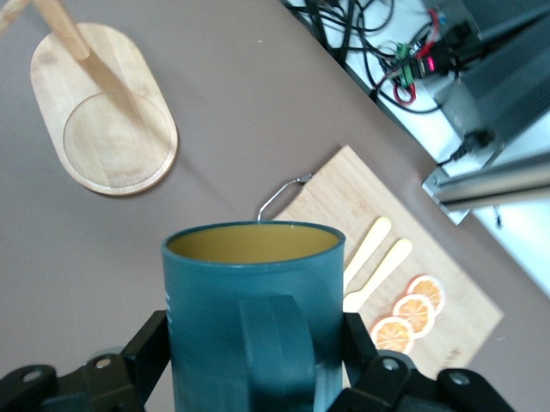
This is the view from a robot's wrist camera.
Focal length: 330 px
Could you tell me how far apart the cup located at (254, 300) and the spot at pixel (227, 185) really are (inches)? 12.9
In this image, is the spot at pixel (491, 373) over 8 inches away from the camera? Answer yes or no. yes
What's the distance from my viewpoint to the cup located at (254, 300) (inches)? 4.2
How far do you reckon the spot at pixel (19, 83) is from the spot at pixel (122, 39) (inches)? 5.1
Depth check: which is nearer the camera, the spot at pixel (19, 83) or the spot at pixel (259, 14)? spot at pixel (19, 83)
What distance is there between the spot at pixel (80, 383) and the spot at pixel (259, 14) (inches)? 19.1
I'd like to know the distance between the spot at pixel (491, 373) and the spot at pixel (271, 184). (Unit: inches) 16.2
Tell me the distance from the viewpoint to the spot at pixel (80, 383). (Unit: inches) 4.1
